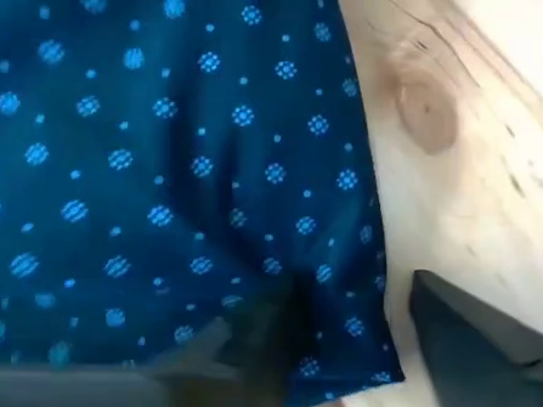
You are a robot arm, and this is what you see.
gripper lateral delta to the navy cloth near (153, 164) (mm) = left by 55
